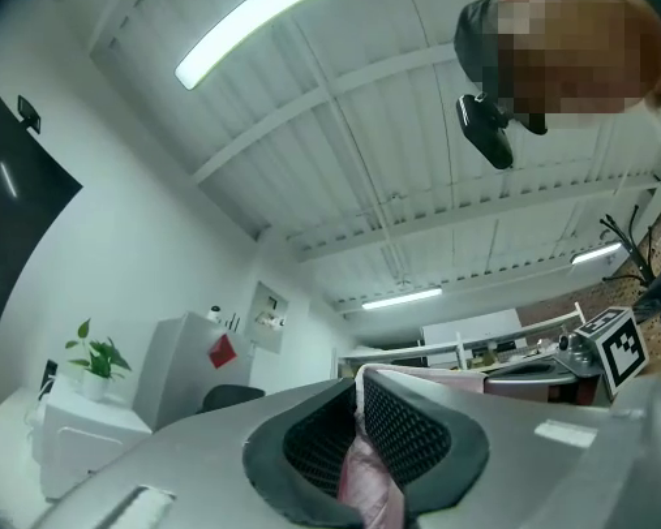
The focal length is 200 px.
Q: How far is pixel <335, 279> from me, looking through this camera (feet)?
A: I'd say 10.3 ft.
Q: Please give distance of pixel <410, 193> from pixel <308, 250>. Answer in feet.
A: About 4.7 ft, straight-line.
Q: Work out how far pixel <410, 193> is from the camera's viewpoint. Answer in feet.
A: Maybe 5.8 ft.
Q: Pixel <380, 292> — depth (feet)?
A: I'd say 11.0 ft.
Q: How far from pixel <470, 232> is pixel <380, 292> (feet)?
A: I get 5.9 ft.
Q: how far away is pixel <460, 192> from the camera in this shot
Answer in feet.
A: Roughly 5.4 ft.
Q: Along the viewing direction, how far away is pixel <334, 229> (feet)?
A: I'd estimate 7.5 ft.
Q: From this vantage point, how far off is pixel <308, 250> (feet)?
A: The depth is 8.5 ft.
